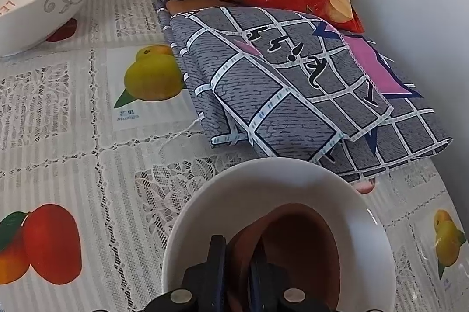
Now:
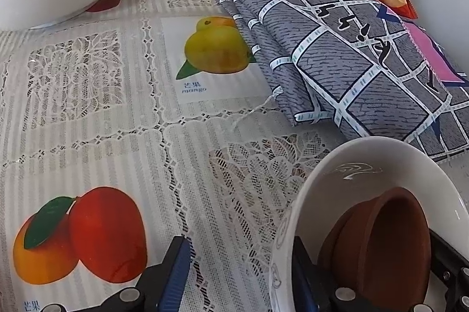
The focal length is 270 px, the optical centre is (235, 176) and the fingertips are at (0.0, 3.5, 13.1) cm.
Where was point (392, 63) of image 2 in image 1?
[326, 80]
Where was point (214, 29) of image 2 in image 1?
[152, 58]
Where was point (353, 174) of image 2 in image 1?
[247, 193]
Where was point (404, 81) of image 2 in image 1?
[336, 97]
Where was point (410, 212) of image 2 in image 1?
[310, 225]
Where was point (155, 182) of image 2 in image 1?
[89, 200]
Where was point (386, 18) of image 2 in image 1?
[324, 35]
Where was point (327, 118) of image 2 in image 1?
[245, 139]
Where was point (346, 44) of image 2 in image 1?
[259, 69]
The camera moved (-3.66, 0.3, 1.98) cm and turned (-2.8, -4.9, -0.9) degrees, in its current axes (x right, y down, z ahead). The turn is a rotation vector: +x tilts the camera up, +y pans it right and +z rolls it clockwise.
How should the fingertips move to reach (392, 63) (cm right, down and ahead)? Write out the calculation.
Match in image 1: (326, 80)
Lens distortion: too large to triangulate
Estimated depth ≈ 19.7 cm
Right of the camera ≈ 14.1 cm
Down from the camera ≈ -10.2 cm
From the fingertips = (right, down, depth) - fingertips = (14.1, -10.2, 19.7) - (0.0, 3.5, 13.1) = (14.1, -13.7, 6.6) cm
Is that point where the fingertips would close? no
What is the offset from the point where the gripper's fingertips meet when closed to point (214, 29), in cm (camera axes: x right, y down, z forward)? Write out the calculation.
Match in image 1: (152, 58)
Lens distortion: too large to triangulate
Estimated depth ≈ 19.7 cm
Right of the camera ≈ -1.8 cm
Down from the camera ≈ -12.0 cm
From the fingertips = (right, down, depth) - fingertips = (-1.8, -12.0, 19.7) - (0.0, 3.5, 13.1) = (-1.8, -15.5, 6.6) cm
Is that point where the fingertips would close? no
